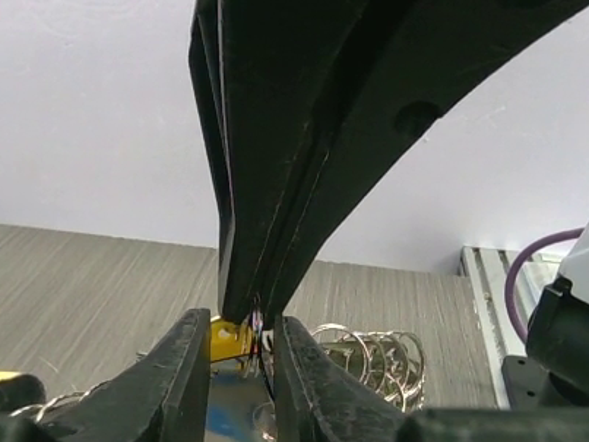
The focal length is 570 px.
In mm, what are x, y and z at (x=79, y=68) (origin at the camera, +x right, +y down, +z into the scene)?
(-257, -183, 677)

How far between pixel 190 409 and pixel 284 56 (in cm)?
6.1

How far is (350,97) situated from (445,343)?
488 mm

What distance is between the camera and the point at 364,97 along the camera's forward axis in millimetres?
102

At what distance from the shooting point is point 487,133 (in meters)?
0.660

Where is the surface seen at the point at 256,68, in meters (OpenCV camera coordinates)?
(-0.006, -0.025, 0.095)

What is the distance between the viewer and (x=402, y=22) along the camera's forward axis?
0.086m

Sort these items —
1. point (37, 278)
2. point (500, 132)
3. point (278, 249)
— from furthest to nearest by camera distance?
point (500, 132) → point (37, 278) → point (278, 249)

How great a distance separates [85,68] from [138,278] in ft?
0.861

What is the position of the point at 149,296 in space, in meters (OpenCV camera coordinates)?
(-0.154, 0.080, 0.595)

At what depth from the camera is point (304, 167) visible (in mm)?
118

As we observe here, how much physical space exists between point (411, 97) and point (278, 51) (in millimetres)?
26

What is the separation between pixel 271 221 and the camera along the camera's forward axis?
127mm

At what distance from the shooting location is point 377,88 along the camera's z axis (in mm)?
100

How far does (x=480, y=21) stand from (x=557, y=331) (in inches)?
13.25

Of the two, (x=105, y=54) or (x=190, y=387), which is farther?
(x=105, y=54)

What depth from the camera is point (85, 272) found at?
630 millimetres

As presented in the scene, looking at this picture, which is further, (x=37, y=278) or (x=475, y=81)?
(x=37, y=278)

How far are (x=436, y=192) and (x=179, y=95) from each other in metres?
0.325

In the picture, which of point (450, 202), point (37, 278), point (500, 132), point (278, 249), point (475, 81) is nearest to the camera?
point (475, 81)

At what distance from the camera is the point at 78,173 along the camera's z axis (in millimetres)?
738

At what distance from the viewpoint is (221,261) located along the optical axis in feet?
0.508

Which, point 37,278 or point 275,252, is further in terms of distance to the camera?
point 37,278
